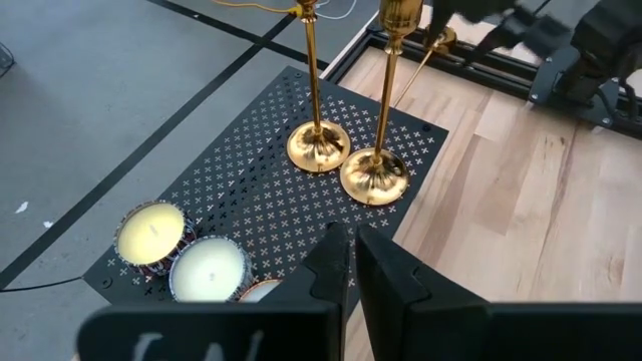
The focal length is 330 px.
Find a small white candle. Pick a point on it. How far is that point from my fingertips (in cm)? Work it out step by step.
Where the fingertips would meet: at (353, 240), depth: about 11.0 cm
Small white candle: at (211, 275), depth: about 24.8 cm
Ahead = object depth - fingertip depth = 24.8 - 11.0 = 13.8 cm
Right of the fingertips: about -9.6 cm
Down from the fingertips: about 5.1 cm
Straight-line distance = sqrt(ahead^2 + right^2 + down^2) = sqrt(13.8^2 + (-9.6)^2 + 5.1^2) = 17.6 cm
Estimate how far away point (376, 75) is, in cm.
60.2
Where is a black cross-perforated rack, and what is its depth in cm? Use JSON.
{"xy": [264, 204], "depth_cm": 31.8}
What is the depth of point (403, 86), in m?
0.59
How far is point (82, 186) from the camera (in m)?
1.47
